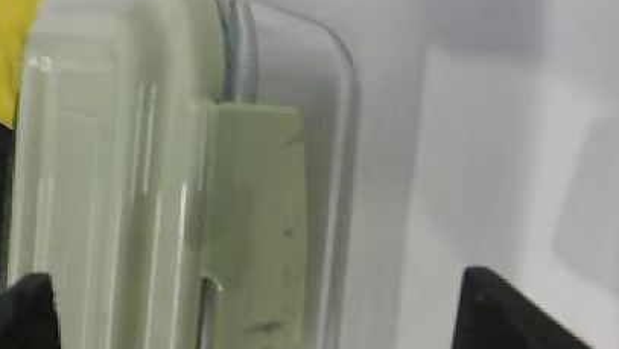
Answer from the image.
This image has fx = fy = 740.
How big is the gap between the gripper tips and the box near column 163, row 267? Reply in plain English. The separation between the fingertips and the box near column 163, row 267 measures 3.0 cm.
